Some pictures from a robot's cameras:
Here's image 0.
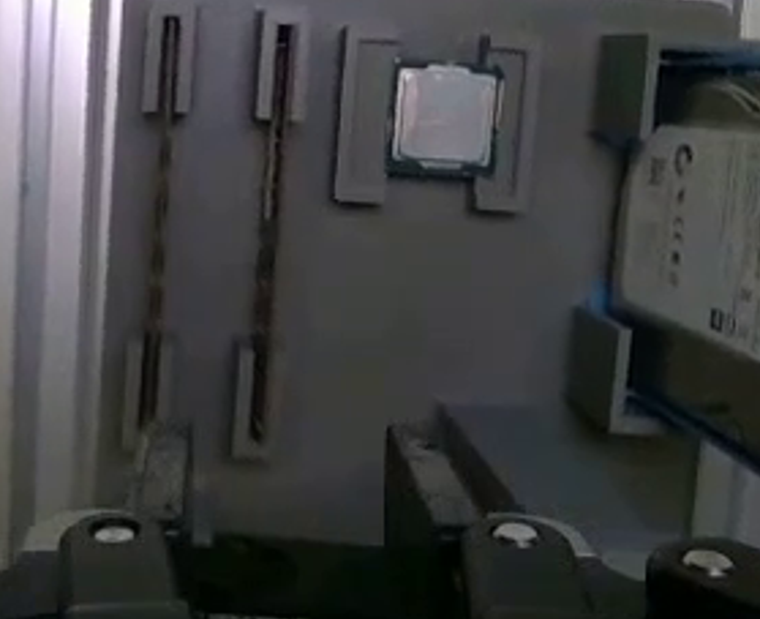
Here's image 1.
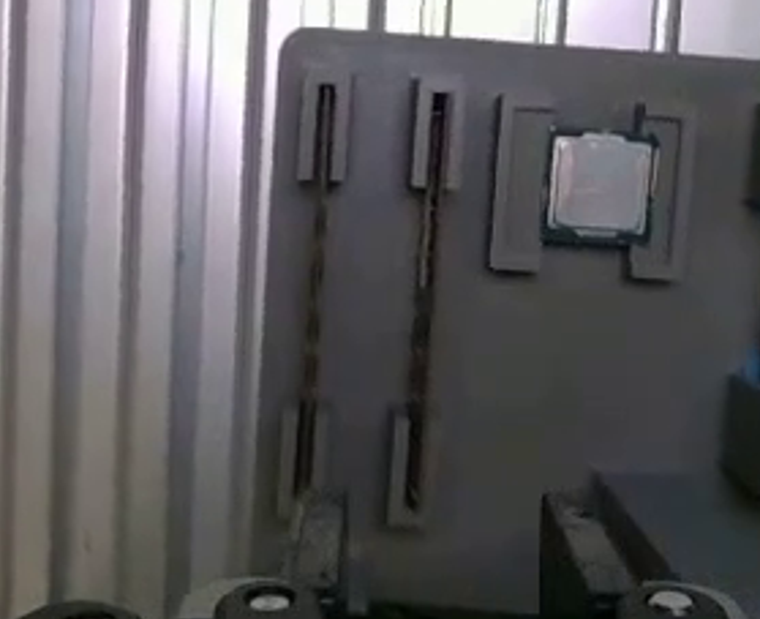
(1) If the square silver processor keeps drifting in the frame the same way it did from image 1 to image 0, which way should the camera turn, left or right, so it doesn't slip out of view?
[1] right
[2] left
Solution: [2] left
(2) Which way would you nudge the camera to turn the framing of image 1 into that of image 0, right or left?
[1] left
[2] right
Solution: [2] right
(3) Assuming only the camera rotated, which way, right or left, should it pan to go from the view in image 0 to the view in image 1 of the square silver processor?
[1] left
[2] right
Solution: [1] left
